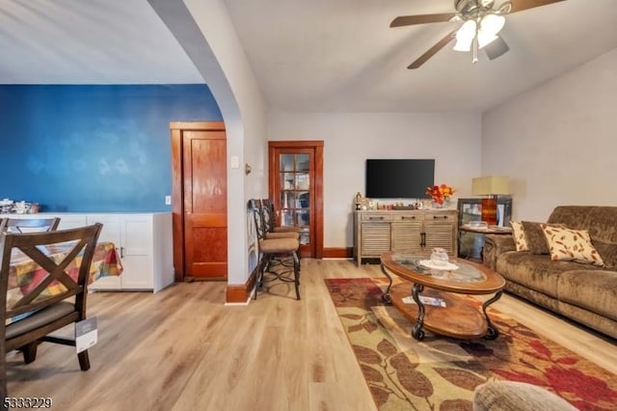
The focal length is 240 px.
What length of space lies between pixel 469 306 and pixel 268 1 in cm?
303

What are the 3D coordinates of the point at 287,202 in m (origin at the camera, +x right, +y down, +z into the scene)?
(-0.37, -0.06, 4.39)

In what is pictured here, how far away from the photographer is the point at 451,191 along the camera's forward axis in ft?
13.4

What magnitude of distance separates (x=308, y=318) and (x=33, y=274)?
6.04 feet

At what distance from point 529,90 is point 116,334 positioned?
5555 millimetres

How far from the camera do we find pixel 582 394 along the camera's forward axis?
52.7 inches

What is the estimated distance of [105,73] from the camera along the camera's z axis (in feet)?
9.43

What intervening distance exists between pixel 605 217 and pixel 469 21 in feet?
7.69

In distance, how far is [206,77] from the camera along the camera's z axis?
1979mm

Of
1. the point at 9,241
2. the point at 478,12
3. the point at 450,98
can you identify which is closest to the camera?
the point at 9,241

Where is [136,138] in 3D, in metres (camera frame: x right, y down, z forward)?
(-2.23, -0.87, 3.15)

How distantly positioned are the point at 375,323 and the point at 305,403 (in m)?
0.98

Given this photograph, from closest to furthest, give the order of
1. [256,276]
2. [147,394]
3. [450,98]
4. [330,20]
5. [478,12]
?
[147,394] < [478,12] < [330,20] < [256,276] < [450,98]

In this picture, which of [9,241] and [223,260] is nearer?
[9,241]

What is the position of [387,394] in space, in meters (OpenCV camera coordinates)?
(0.44, 1.05, 1.35)

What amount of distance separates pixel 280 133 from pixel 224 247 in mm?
2182

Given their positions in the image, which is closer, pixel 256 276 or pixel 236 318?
pixel 236 318

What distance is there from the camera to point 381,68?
285cm

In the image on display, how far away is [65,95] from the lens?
3.13m

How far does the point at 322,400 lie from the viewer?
1321 millimetres

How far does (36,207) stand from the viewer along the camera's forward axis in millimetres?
3055

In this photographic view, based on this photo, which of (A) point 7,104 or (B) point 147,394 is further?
(A) point 7,104

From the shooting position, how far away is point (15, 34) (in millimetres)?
2236
